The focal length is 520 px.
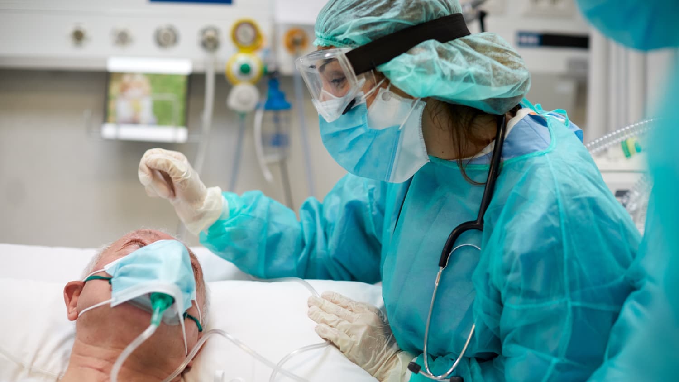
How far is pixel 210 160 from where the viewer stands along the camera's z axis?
254cm

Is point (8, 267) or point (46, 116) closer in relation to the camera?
point (8, 267)

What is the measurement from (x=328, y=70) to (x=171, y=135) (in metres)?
1.48

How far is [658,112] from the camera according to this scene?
64 cm

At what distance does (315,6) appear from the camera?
233 centimetres

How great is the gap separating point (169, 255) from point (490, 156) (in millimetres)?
697

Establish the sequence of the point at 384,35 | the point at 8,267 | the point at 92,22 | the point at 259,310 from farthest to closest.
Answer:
the point at 92,22 > the point at 8,267 > the point at 259,310 > the point at 384,35

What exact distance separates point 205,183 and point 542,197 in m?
1.89

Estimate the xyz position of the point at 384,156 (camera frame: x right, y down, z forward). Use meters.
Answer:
(0.10, -0.07, 1.12)

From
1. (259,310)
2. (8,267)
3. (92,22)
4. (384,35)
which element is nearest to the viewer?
(384,35)

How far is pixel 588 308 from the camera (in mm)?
902

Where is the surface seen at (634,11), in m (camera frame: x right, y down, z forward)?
(0.39, -0.24, 0.70)

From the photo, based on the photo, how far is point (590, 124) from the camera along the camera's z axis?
8.37 feet

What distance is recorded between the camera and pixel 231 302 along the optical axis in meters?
1.37

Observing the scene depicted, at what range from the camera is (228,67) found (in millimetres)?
2275

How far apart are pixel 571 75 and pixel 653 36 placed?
211 centimetres

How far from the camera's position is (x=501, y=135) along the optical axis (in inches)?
41.6

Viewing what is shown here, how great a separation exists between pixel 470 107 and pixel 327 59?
0.32 m

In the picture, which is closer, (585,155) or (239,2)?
(585,155)

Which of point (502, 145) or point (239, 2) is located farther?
point (239, 2)

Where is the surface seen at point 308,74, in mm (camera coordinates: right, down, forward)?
(-69, -255, 1140)

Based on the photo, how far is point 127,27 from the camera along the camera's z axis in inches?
92.0

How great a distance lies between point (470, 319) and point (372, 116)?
1.53ft
